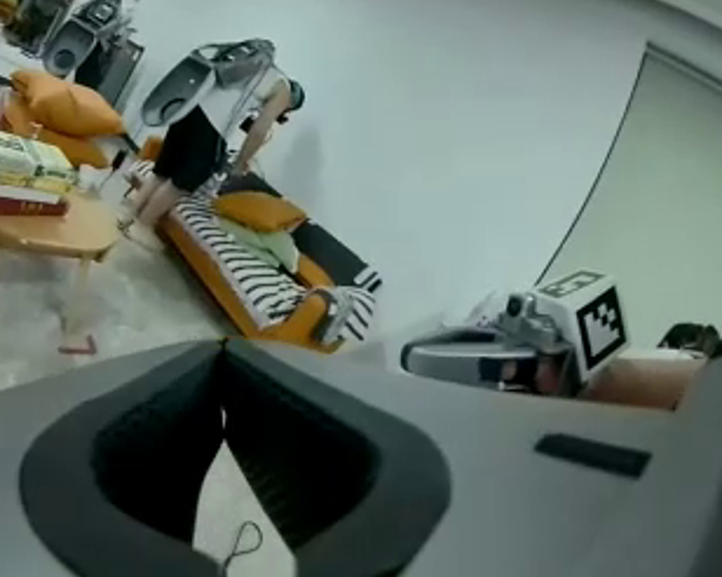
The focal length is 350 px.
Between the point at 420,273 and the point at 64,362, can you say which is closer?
the point at 64,362

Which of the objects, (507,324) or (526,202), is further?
(526,202)

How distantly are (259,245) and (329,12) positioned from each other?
5.954ft

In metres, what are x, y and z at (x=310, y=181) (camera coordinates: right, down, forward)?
(-0.301, -0.677, 2.222)

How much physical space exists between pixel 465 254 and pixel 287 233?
0.937m

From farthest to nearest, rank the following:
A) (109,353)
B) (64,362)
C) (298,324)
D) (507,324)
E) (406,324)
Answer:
(406,324) > (298,324) > (109,353) > (64,362) > (507,324)

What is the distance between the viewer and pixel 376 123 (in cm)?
204.5

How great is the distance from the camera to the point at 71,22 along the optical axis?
1.344 m

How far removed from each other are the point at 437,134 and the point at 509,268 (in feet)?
2.609

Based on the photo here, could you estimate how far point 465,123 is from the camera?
6.135 ft

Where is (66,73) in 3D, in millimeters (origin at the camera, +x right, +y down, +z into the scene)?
(-1922, -1388, 1499)

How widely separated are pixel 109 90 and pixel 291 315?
308.5 centimetres

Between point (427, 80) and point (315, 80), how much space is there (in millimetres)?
785

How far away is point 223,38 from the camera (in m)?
2.439

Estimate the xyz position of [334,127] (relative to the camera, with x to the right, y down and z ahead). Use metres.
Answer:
(-0.127, -1.014, 2.146)

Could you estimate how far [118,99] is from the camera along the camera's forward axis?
8.698 feet

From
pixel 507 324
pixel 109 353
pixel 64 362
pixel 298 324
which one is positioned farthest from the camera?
pixel 298 324

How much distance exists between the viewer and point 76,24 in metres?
1.370

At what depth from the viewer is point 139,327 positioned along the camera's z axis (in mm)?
1348

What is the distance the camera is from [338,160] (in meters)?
2.145

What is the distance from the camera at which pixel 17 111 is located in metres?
0.747

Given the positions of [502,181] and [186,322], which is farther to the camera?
[502,181]

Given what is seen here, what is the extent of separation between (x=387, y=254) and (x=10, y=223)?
1788 millimetres
